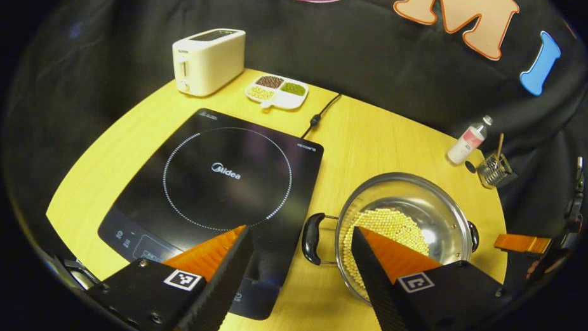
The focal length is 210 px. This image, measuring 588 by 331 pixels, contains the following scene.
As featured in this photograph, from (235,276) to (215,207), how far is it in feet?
0.503

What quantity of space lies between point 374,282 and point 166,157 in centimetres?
31.3

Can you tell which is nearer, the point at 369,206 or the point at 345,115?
the point at 369,206

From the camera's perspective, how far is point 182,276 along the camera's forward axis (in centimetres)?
7.0

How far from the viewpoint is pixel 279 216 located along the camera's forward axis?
253mm

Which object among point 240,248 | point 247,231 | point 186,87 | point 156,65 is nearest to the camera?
point 240,248

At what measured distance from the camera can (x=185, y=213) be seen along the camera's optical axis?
226 mm

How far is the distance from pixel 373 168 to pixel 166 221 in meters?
0.380

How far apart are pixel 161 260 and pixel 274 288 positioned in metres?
0.137

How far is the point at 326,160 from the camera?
15.28 inches

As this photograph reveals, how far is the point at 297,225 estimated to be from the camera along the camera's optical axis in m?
0.251

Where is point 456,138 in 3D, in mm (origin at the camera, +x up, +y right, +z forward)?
(87, 541, 510)

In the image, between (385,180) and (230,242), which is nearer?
(230,242)

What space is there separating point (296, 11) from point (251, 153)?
16.47 inches

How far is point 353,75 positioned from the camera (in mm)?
475

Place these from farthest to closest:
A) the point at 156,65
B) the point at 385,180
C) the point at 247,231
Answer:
1. the point at 156,65
2. the point at 385,180
3. the point at 247,231

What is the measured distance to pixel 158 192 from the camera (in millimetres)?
233

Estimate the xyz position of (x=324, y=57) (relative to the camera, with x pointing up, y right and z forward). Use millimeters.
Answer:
(319, 76, 456)

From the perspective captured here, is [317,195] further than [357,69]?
No

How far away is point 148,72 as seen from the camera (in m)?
0.482

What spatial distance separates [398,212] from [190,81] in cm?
52.6

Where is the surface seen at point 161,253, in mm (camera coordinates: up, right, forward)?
(-124, -158, 182)

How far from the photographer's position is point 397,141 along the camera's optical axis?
46.1 cm
